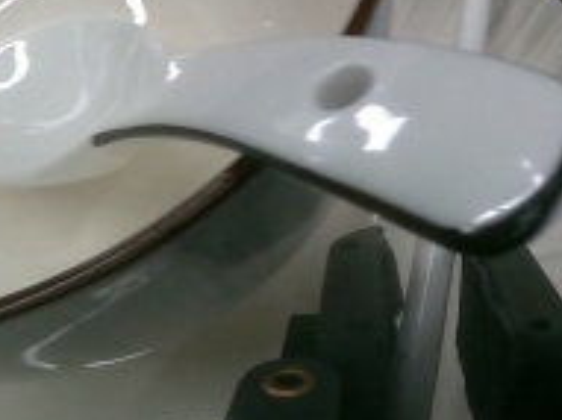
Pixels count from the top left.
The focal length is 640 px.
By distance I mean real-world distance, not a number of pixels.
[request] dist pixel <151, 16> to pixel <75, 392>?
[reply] 7.8cm
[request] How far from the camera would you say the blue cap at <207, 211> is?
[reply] no blue cap in this image
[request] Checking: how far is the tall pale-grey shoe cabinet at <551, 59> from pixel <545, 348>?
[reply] no tall pale-grey shoe cabinet in this image
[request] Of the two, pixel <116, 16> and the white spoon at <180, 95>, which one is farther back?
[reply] pixel <116, 16>
